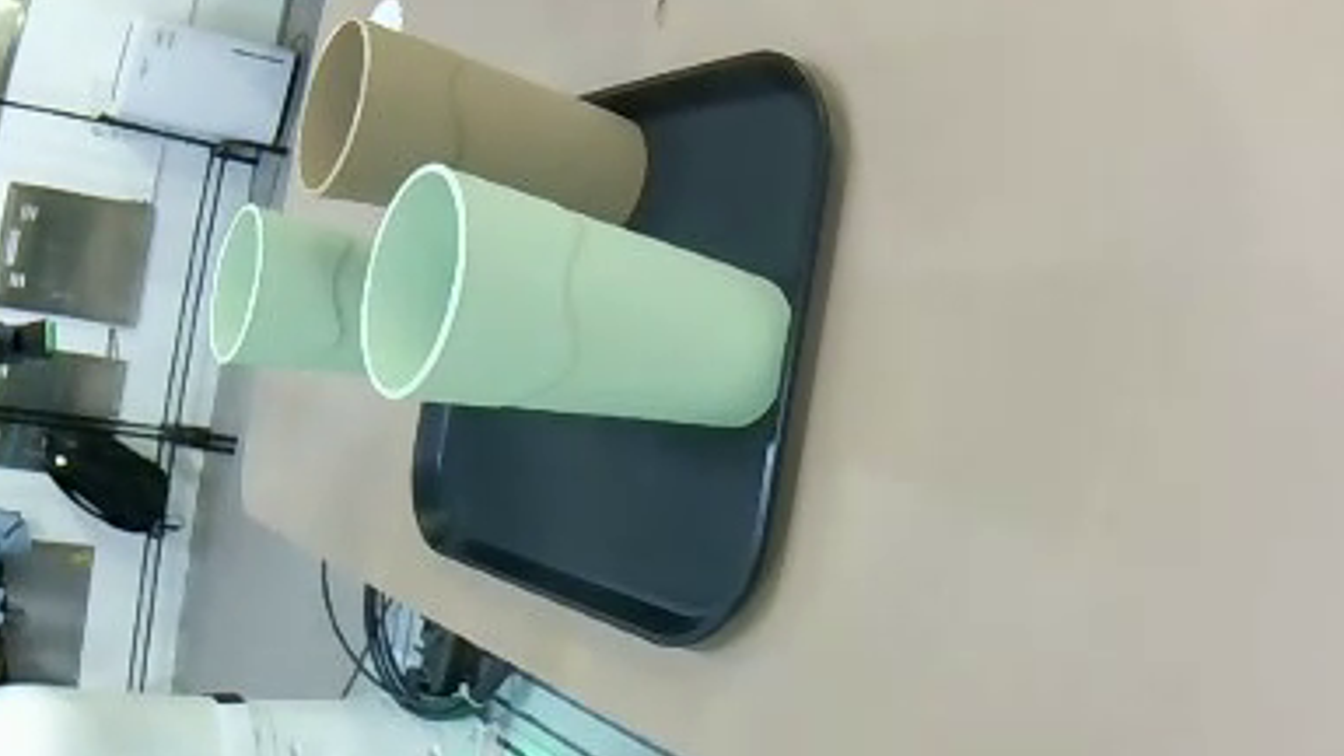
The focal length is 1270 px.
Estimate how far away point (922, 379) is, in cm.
45.5
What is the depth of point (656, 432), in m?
0.590
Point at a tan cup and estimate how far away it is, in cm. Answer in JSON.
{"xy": [393, 99], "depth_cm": 53.2}
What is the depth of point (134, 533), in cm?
403.3
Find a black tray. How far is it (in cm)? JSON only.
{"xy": [635, 519], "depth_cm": 59.7}
